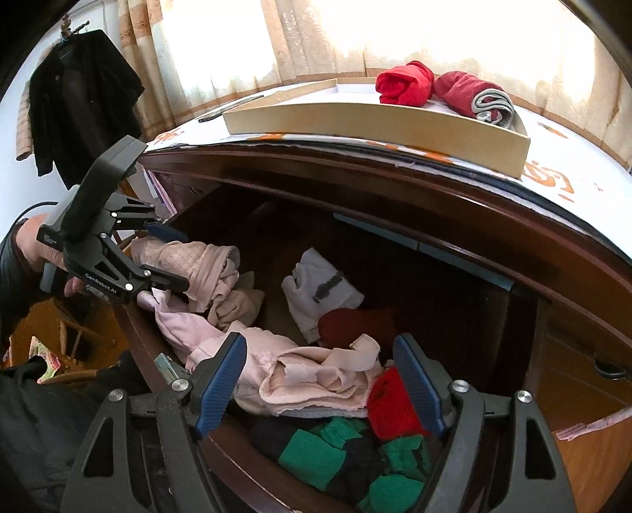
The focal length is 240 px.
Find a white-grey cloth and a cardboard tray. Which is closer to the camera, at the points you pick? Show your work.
White-grey cloth: at (315, 289), depth ≈ 22.4 cm
Cardboard tray: at (497, 148), depth ≈ 10.5 cm
Comparison: 10.5 < 22.4
Answer: cardboard tray
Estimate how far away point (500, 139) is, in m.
0.10
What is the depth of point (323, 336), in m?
0.19
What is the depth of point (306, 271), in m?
0.23
